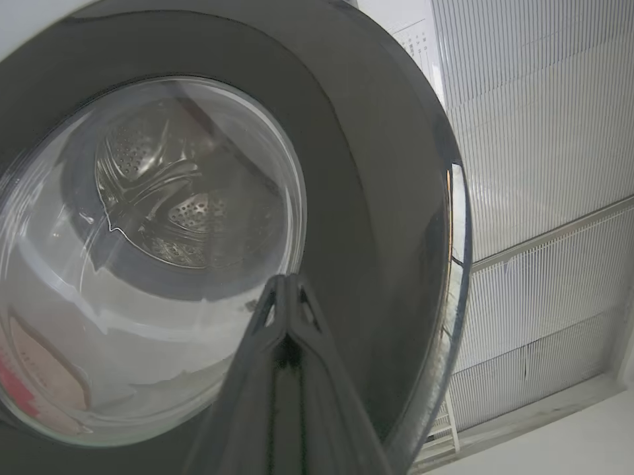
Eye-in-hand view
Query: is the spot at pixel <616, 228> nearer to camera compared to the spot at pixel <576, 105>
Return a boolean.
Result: false
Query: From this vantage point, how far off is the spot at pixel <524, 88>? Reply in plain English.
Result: About 1.49m from the camera.
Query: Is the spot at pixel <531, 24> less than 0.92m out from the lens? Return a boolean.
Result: false
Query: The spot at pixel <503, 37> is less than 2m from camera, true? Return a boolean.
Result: true
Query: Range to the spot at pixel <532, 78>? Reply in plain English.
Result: Roughly 1.48m from the viewpoint.
